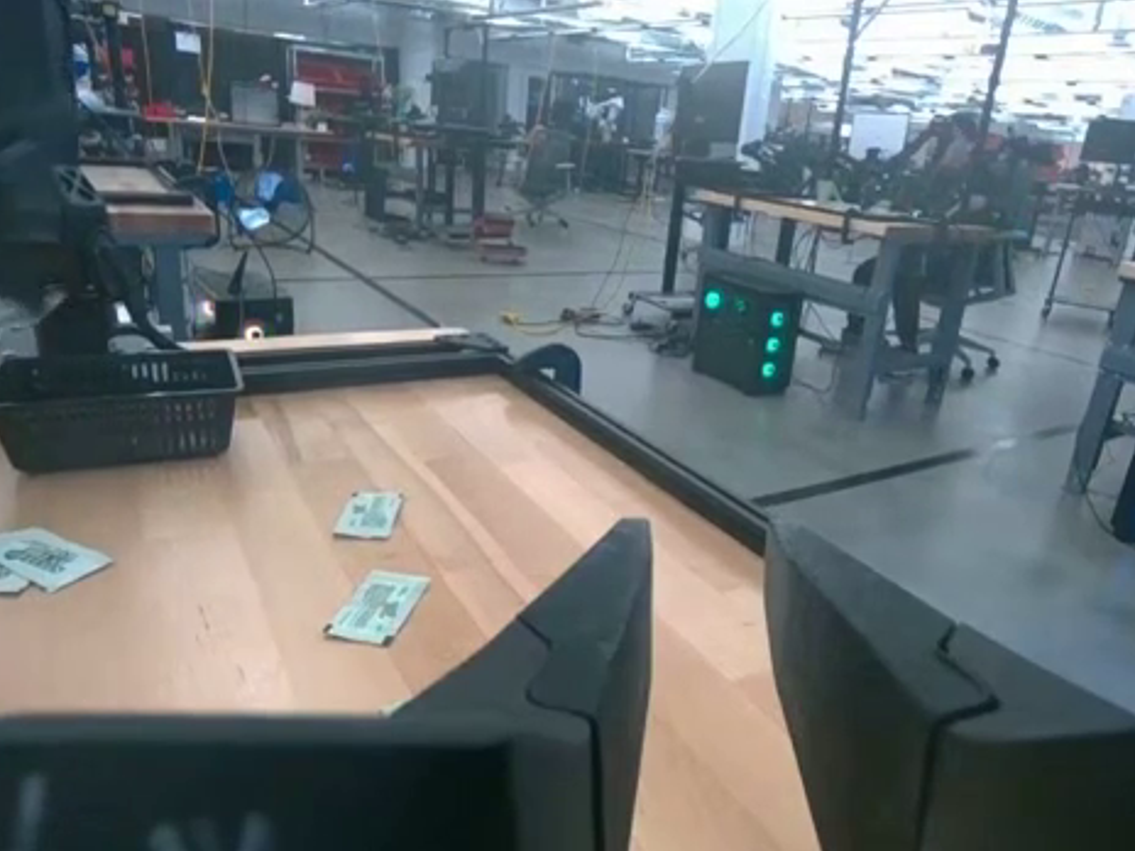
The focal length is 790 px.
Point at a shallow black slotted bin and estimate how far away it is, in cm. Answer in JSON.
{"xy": [91, 412], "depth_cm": 51.8}
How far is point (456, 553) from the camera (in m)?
0.48
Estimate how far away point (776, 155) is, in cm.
315.0
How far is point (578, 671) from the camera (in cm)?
6.4
